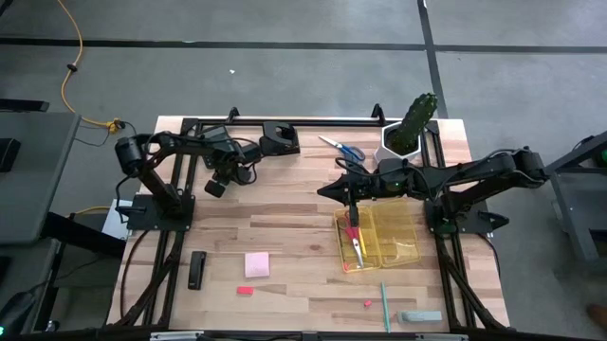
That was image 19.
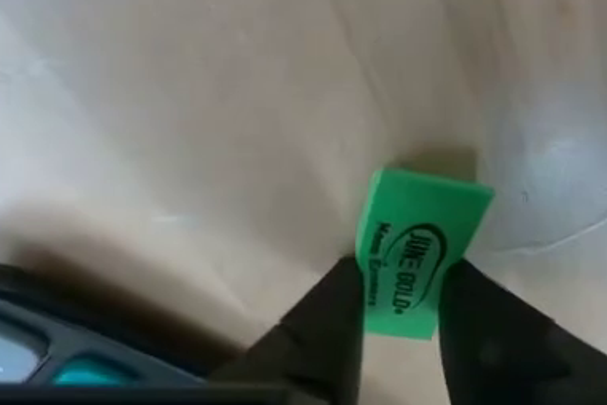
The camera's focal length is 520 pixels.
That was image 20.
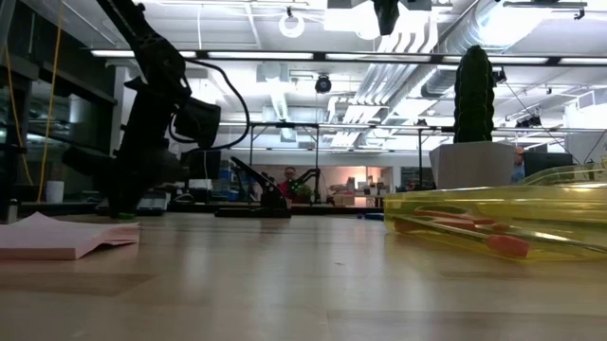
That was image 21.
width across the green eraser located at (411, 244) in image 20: 1.9 cm
